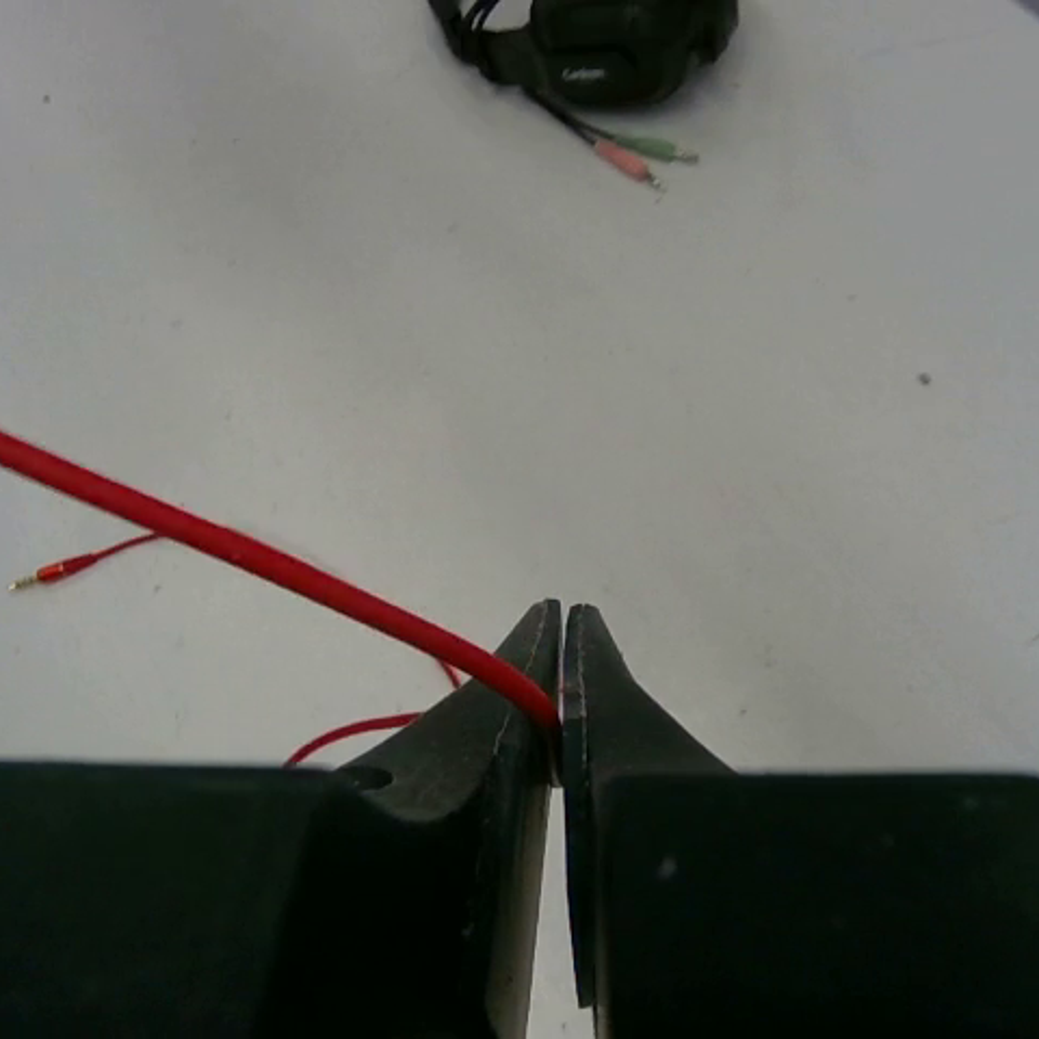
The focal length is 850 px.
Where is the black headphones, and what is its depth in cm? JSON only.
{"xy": [587, 53], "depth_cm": 42.5}
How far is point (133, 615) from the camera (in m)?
0.377
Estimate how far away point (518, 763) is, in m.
0.080
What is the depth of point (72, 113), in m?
0.494
